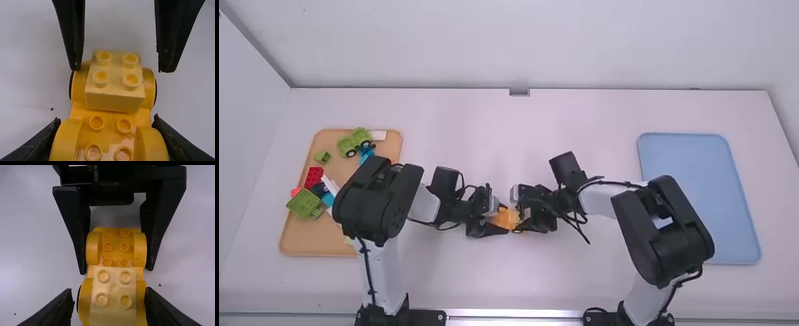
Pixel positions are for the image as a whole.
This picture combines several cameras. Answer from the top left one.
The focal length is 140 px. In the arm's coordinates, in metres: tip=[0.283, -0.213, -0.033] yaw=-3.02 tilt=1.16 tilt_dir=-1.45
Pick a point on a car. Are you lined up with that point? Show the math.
Car: pixel (119, 126)
Spot straight below the gripper: (103, 126)
Offset right in the image ≈ 0.010 m
Offset up in the image ≈ -0.003 m
Image right, in the arm's axes = (cos(yaw), sin(yaw)) = (cos(-3.02), sin(-3.02)) = (-0.993, -0.121)
Image up, in the arm's axes = (-sin(yaw), cos(yaw)) = (0.121, -0.993)
Move = offset right · image right + offset up · image up = 0.010 · (-0.993, -0.121) + (-0.003) · (0.121, -0.993) = (-0.010, 0.002) m
New position = tip + move = (0.283, -0.213) + (-0.010, 0.002) = (0.273, -0.211) m
Length of the move = √((-0.010)² + 0.002²) = 0.010 m
Lined up (within 0.02 m)? 0.010 < 0.02, so yes
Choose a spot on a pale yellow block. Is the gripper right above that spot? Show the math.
Pale yellow block: pixel (115, 86)
Spot straight below the gripper: (103, 126)
Offset right in the image ≈ 0.006 m
Offset up in the image ≈ 0.011 m
Image right, in the arm's axes = (cos(yaw), sin(yaw)) = (cos(-3.02), sin(-3.02)) = (-0.993, -0.121)
Image up, in the arm's axes = (-sin(yaw), cos(yaw)) = (0.121, -0.993)
Move = offset right · image right + offset up · image up = 0.006 · (-0.993, -0.121) + 0.011 · (0.121, -0.993) = (-0.005, -0.012) m
New position = tip + move = (0.283, -0.213) + (-0.005, -0.012) = (0.278, -0.225) m
Length of the move = √((-0.005)² + (-0.012)²) = 0.013 m
Lined up (within 0.02 m)? 0.013 < 0.02, so yes
